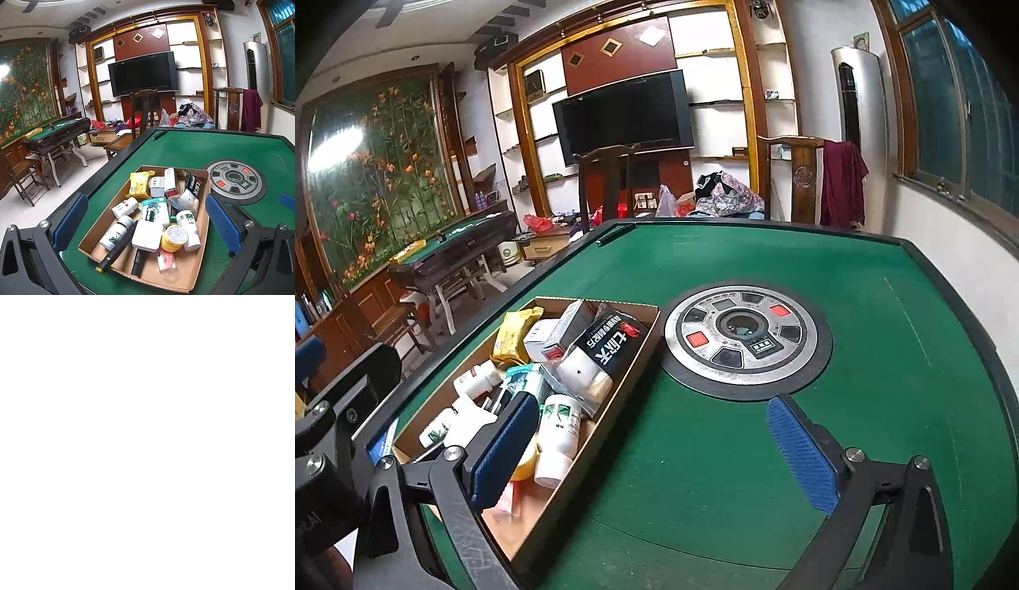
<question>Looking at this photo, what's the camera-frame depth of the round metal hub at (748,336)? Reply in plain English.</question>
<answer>The z-distance from the camera to the round metal hub at (748,336) is 12.4 in.</answer>
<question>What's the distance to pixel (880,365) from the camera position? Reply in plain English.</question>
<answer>The camera is separated from pixel (880,365) by 9.2 in.</answer>
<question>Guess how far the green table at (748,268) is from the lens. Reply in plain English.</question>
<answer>The camera depth at the green table at (748,268) is 17.9 in.</answer>
